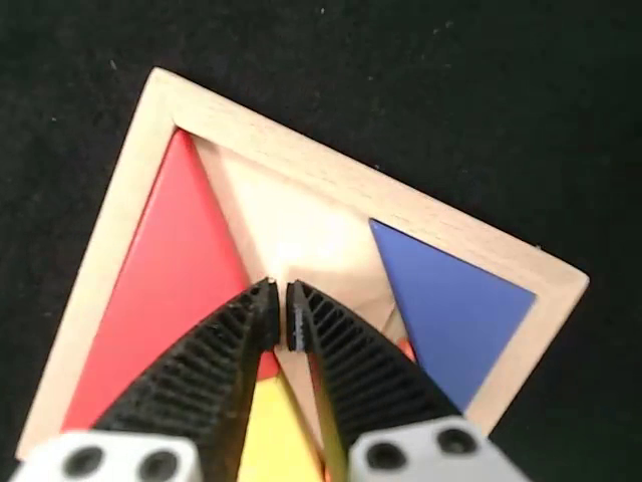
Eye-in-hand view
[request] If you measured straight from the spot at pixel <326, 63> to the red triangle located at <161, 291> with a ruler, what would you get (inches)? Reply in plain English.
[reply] Approximately 2.9 inches.
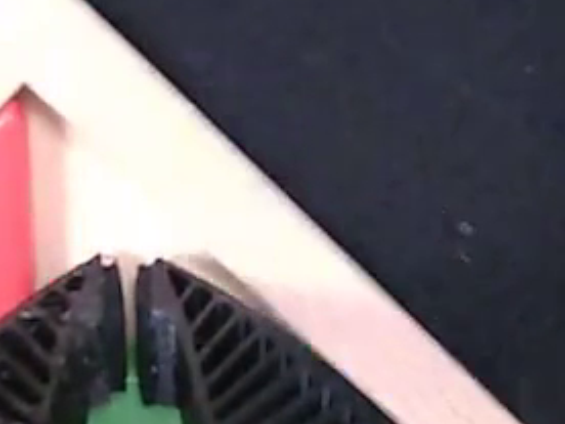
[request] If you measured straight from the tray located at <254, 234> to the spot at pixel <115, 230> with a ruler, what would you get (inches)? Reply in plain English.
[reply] Approximately 0.7 inches.
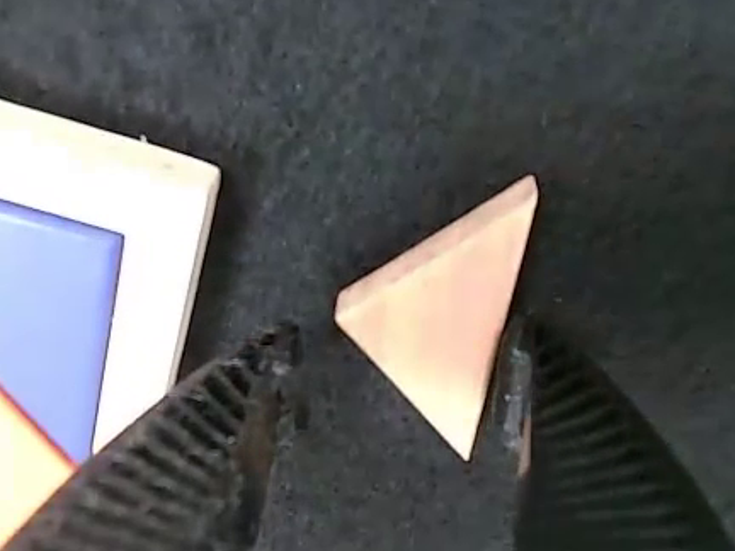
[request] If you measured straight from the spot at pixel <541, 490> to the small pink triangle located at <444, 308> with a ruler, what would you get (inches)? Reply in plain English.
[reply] Approximately 1.4 inches.
